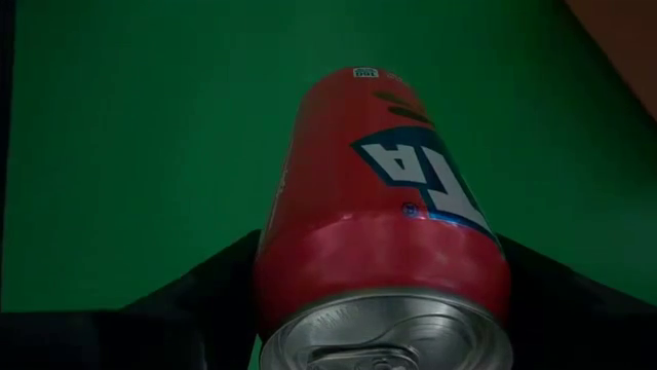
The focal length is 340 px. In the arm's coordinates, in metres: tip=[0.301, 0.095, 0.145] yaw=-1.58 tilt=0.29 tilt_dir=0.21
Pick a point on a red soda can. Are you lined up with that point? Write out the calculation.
Red soda can: pixel (385, 195)
Where the gripper would land: (363, 242)
Error right in the image ≈ 0.004 m
Error up in the image ≈ 0.019 m
Image right, in the arm's axes = (cos(yaw), sin(yaw)) = (cos(-1.58), sin(-1.58)) = (-0.009, -1.000)
Image up, in the arm's axes = (-sin(yaw), cos(yaw)) = (1.000, -0.009)
Move = error right * image right + error up * image up = 0.004 * (-0.009, -1.000) + 0.019 * (1.000, -0.009) = (0.019, -0.004) m
Goal = tip + move = (0.301, 0.095) + (0.019, -0.004) = (0.320, 0.091) m
Distance to move = sqrt(0.019^2 + (-0.004)^2) = 0.019 m
Lined up (within 0.02 m)? 0.019 < 0.02, so yes
